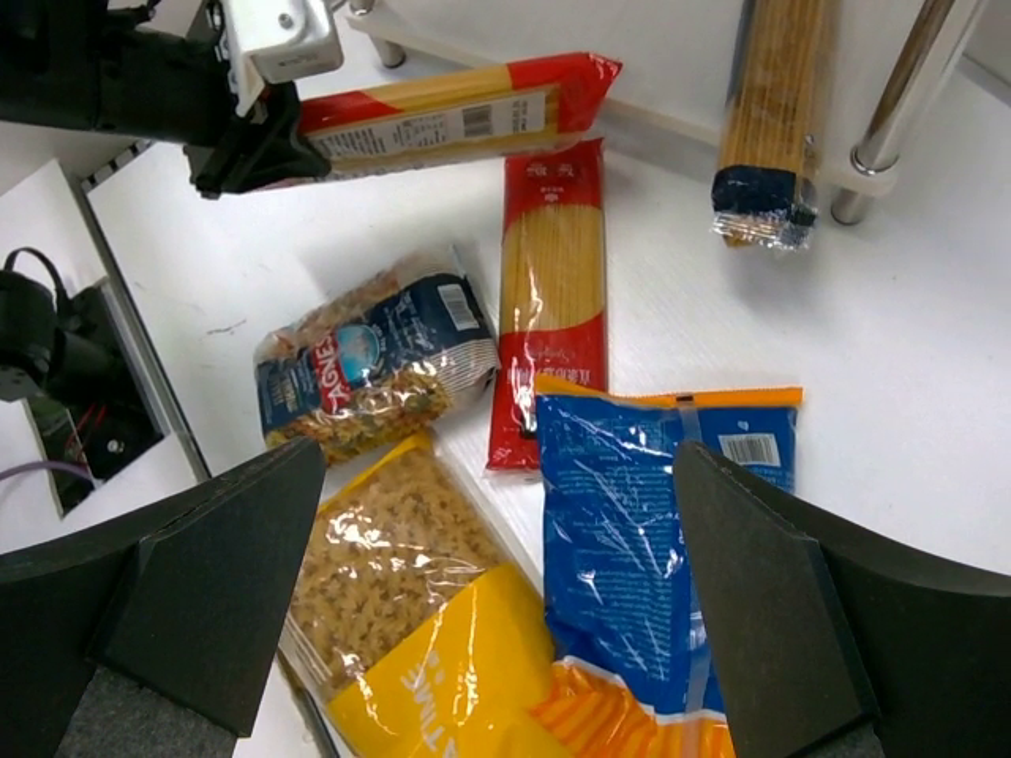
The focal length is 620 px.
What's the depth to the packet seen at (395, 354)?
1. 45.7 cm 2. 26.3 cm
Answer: 1
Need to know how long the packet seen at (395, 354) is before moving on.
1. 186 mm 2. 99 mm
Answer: 1
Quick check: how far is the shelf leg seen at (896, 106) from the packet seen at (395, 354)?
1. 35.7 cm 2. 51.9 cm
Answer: 1
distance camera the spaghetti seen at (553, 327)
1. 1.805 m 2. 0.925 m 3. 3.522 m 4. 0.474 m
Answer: 4
